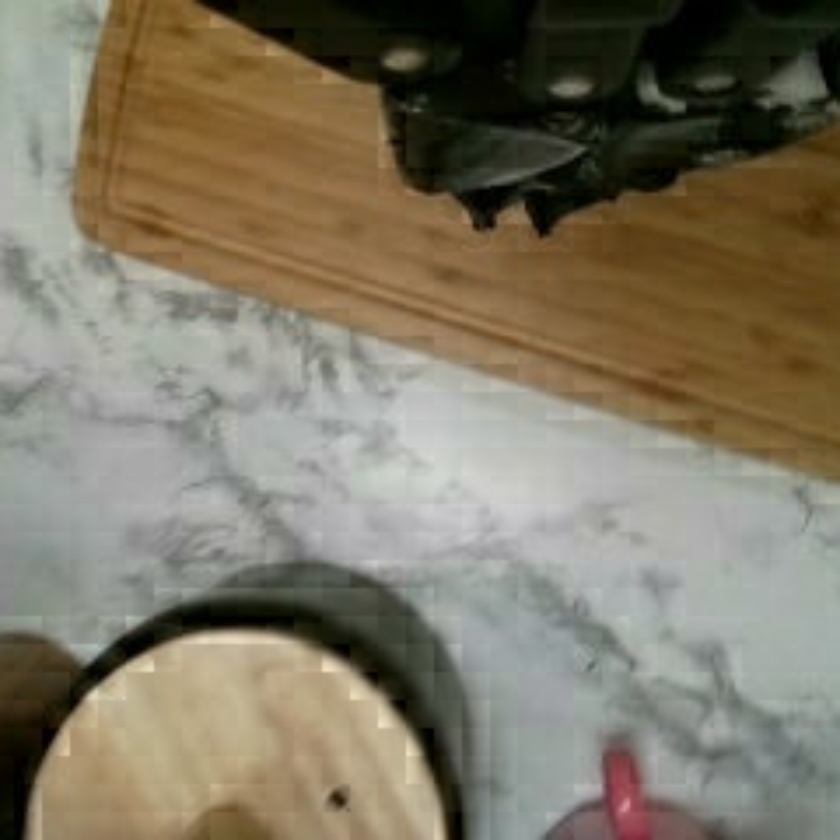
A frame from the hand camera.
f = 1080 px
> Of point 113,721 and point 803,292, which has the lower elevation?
point 803,292
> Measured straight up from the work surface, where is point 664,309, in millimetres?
19
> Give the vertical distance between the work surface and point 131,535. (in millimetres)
0
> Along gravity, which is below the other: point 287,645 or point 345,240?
point 345,240
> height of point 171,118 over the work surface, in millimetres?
20
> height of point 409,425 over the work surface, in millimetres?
0
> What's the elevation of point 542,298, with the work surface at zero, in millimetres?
19
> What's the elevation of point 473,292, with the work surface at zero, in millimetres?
19
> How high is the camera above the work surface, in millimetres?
519
